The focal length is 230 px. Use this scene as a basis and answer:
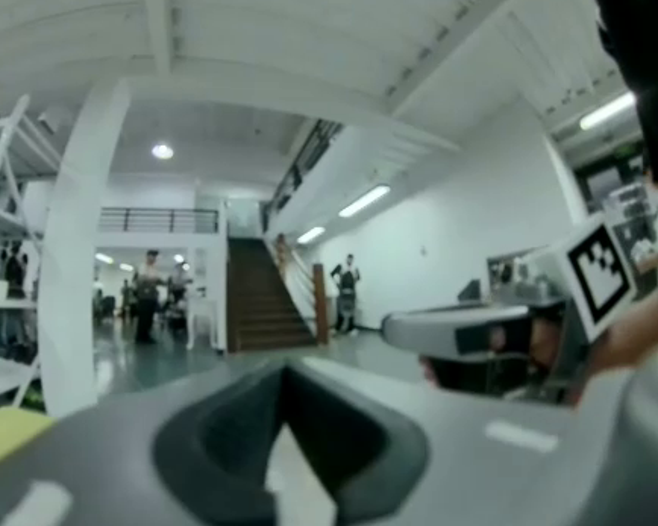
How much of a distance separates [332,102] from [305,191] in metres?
2.401

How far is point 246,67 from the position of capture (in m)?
1.394

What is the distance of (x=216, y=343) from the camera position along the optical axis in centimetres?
301.9

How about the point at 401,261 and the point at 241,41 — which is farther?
the point at 401,261

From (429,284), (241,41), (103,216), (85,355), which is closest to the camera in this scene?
(85,355)

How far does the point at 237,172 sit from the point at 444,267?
20.579ft

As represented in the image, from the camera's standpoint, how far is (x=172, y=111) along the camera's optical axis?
13.323 ft

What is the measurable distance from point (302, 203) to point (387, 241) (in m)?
1.729

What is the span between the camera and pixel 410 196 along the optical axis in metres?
3.571

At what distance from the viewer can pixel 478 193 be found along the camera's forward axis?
2.593 metres

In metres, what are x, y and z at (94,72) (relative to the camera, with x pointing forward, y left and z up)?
(0.805, 1.679, 1.455)

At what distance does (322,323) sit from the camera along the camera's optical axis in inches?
138.70

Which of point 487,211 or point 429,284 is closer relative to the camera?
point 487,211

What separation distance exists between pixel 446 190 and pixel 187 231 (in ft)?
21.433

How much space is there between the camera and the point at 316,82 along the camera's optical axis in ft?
5.524

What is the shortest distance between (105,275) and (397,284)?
25.173ft

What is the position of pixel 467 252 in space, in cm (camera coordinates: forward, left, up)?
(280.2, -176.9, 11.5)

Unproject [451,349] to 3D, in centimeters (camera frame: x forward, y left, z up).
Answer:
(14.6, -8.2, -5.7)

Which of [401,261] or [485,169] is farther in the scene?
[401,261]

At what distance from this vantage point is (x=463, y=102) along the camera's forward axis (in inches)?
80.84

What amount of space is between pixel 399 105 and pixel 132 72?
7.520ft

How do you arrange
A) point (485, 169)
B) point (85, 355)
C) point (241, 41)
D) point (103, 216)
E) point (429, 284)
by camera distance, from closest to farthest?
point (85, 355)
point (241, 41)
point (485, 169)
point (429, 284)
point (103, 216)

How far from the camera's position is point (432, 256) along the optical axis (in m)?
3.290
